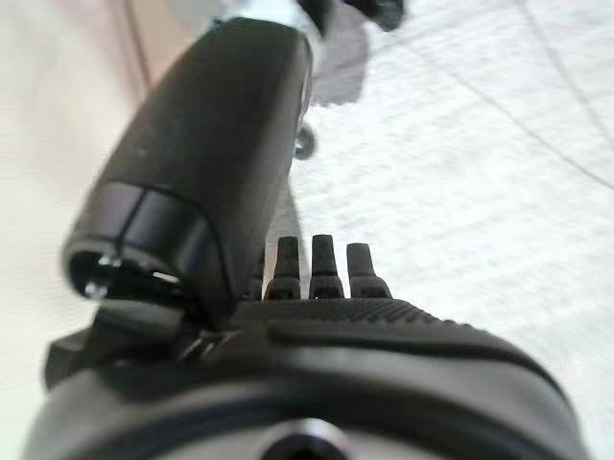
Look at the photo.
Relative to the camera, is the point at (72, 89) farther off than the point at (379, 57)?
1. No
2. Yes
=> 1
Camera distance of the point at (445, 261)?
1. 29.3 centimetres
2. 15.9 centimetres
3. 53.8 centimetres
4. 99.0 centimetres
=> 3
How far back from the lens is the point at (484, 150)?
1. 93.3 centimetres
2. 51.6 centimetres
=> 2
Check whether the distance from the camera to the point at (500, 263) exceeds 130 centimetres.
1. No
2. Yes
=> 1
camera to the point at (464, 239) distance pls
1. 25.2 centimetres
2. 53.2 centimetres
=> 2
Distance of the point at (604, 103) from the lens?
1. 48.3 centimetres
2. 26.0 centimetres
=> 1
